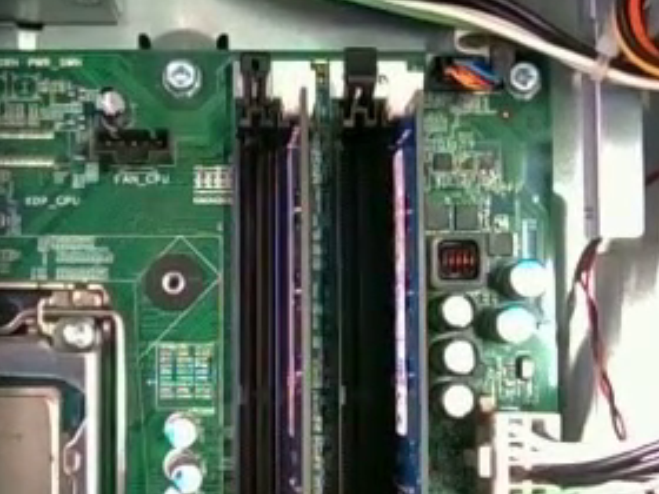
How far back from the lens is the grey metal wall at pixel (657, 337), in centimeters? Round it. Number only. 22
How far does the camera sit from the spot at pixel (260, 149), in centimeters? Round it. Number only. 20
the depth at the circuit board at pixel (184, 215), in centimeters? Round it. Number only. 20
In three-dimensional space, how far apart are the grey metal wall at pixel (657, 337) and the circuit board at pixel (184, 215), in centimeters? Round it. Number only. 11
